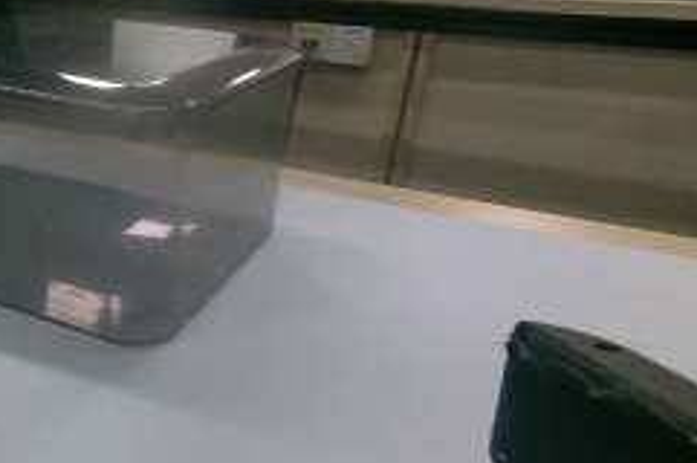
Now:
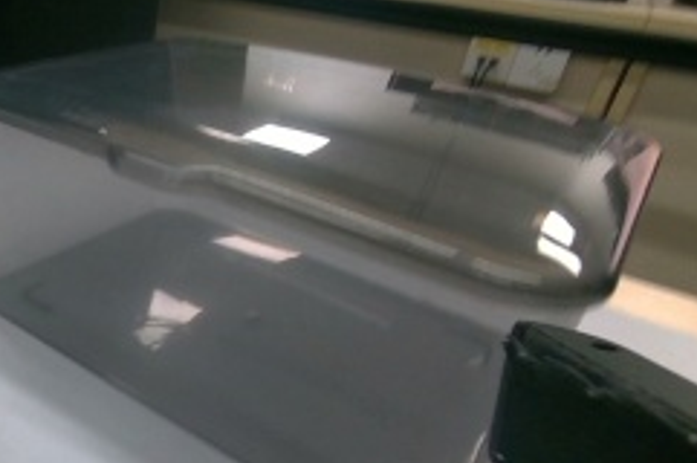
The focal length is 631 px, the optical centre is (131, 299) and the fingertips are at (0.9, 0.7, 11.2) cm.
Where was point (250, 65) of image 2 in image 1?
[25, 25]
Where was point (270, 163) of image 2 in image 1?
[5, 74]
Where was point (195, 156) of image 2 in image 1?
out of view
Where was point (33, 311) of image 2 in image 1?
out of view
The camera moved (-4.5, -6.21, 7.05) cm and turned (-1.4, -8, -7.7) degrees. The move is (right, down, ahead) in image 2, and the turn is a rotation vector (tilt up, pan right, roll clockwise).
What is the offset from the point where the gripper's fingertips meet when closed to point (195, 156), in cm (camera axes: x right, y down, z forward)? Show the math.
Same point in image 1: out of view, so can't triangulate
Depth ~ 19.0 cm
Right of the camera = (x - centre x) * depth / focal length = (195 - 131) * 19.0 / 631 = 1.9 cm
Down from the camera = (y - centre y) * depth / focal length = (156 - 299) * 19.0 / 631 = -4.3 cm
From the fingertips = (right, down, depth) - fingertips = (1.9, -4.3, 19.0) - (0.9, 0.7, 11.2) = (1.0, -5.0, 7.8) cm
Would the fingertips close on that exact spot? no
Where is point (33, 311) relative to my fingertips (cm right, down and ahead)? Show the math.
Same point in image 1: out of view, so can't triangulate
Depth ~ 27.3 cm
Right of the camera = (x - centre x) * depth / focal length = (33 - 131) * 27.3 / 631 = -4.2 cm
Down from the camera = (y - centre y) * depth / focal length = (311 - 299) * 27.3 / 631 = 0.5 cm
From the fingertips = (right, down, depth) - fingertips = (-4.2, 0.5, 27.3) - (0.9, 0.7, 11.2) = (-5.1, -0.2, 16.1) cm
Would the fingertips close on that exact spot? no
